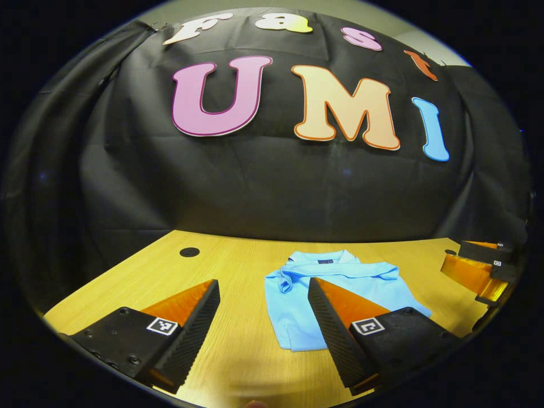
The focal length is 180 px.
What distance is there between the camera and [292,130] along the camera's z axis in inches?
17.76

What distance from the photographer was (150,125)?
17.22 inches

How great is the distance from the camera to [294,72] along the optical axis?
41.0 centimetres

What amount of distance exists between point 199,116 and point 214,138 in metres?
0.097

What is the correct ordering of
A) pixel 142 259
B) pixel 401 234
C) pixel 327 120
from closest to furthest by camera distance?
pixel 142 259 → pixel 327 120 → pixel 401 234

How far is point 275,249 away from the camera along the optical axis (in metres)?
0.468

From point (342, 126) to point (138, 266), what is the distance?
2.194ft

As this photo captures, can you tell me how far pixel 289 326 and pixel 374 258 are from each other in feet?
1.021

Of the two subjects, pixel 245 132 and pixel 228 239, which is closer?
pixel 245 132

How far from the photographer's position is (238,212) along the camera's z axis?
50.6cm

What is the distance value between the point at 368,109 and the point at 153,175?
710 millimetres

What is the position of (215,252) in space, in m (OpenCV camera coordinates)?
(-0.144, 0.141, 0.434)

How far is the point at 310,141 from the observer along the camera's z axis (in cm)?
45.8

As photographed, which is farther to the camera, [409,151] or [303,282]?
[409,151]

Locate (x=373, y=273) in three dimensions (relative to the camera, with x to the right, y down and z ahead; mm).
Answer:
(229, 174, 330)

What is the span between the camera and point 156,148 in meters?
0.457

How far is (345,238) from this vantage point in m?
0.517

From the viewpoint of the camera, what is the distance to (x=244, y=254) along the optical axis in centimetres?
43.3

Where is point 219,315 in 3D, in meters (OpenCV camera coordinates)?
(-0.078, 0.192, 0.217)

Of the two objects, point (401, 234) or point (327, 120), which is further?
point (401, 234)

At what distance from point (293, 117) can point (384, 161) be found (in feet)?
1.009

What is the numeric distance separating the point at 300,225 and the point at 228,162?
0.284m

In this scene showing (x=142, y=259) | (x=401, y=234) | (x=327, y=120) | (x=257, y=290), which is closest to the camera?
(x=257, y=290)
